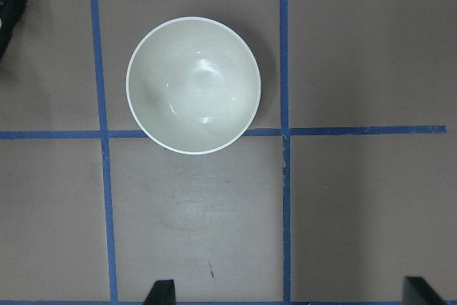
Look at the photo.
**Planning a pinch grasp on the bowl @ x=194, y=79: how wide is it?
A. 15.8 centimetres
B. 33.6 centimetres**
A

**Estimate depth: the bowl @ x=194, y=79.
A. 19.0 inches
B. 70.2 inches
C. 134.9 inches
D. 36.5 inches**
A

